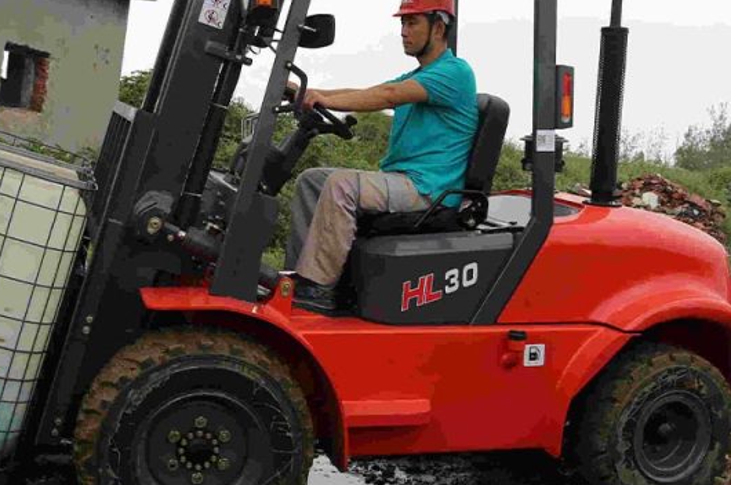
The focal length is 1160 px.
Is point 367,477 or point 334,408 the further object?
point 367,477

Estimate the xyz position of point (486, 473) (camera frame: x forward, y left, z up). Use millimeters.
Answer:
(6171, -634, -1215)

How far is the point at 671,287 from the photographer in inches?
214

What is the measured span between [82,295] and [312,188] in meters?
1.07

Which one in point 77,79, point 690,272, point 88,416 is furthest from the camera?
point 77,79

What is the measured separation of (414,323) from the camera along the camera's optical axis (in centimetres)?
488

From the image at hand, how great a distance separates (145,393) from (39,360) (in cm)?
44

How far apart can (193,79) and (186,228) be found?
1.92 ft

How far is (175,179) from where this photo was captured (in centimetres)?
456

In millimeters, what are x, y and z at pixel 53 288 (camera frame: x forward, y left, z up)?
(4366, 1179, -174)

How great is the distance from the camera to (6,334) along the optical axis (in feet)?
14.2

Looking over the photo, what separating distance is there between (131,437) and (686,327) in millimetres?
2826

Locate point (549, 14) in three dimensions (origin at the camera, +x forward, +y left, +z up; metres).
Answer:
(4.95, -0.78, 0.97)

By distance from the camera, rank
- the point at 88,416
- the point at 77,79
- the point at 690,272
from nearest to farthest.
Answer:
the point at 88,416
the point at 690,272
the point at 77,79

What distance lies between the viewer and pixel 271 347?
15.5ft

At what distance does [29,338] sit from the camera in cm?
437

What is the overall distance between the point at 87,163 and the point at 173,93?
0.91m

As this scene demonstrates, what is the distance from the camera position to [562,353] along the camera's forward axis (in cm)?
516

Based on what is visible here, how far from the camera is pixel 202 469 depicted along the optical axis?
4.59 meters

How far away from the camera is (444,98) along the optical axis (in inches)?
193

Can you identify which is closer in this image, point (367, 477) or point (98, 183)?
point (98, 183)

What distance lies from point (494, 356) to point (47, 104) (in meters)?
8.85

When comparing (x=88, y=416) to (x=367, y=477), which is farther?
(x=367, y=477)
